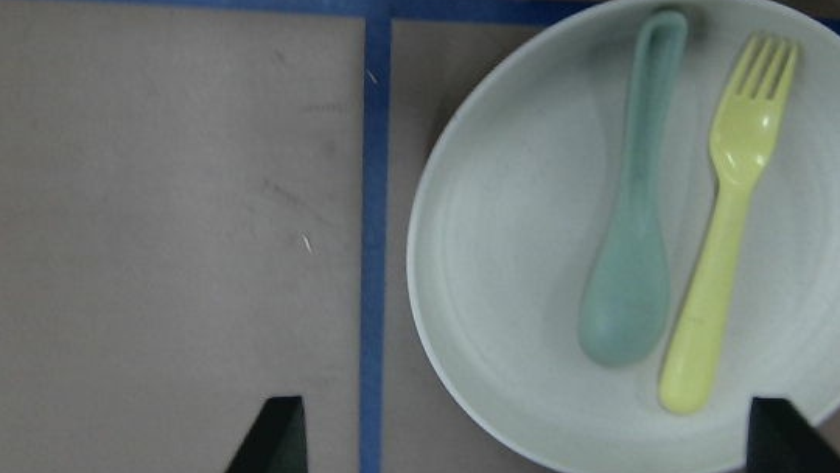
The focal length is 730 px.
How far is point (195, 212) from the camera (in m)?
0.30
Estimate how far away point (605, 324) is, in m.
0.31
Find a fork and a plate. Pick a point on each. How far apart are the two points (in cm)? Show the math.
Fork: at (752, 103), depth ≈ 27.6 cm
Plate: at (517, 187), depth ≈ 29.8 cm
Difference in the image plane ≈ 9.3 cm
Depth difference = 29.8 - 27.6 = 2.2 cm
Straight-line distance = √(difference in the image plane² + depth difference²) = √(9.3² + 2.2²) = 9.6 cm
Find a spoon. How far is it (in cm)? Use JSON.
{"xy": [624, 304], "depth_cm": 30.8}
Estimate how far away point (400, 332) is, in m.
0.32
